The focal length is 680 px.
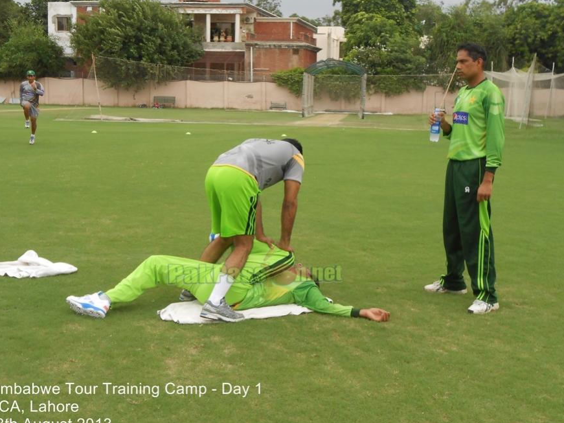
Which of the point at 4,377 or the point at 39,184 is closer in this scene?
the point at 4,377

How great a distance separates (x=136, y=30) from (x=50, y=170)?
41780 millimetres

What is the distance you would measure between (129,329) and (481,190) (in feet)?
10.4

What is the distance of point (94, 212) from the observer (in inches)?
387

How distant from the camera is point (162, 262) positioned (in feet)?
18.3

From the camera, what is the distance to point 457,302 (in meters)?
6.27

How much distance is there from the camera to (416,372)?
4.64 metres

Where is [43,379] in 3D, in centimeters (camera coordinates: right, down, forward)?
(-154, 108, 437)

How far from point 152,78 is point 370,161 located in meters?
33.5

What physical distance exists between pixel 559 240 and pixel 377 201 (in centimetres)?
330

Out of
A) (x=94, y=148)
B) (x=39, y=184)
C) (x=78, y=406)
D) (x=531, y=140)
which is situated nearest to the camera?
(x=78, y=406)

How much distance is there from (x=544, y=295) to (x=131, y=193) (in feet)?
23.8

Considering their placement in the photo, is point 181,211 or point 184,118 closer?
point 181,211

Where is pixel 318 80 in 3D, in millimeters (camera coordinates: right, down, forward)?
(2370, -8438, 43469)

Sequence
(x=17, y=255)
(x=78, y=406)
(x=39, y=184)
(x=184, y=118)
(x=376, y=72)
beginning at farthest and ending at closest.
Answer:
(x=376, y=72) → (x=184, y=118) → (x=39, y=184) → (x=17, y=255) → (x=78, y=406)

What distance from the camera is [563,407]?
4.20m

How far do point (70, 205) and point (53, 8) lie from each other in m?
59.1

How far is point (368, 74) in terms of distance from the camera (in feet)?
172

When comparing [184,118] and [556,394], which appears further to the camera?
[184,118]

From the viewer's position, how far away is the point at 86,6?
206 ft

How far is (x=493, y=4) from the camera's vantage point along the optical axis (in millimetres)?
73004

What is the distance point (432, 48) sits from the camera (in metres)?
55.8

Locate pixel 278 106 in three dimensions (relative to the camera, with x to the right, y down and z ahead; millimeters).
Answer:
(-291, -7880, 50891)
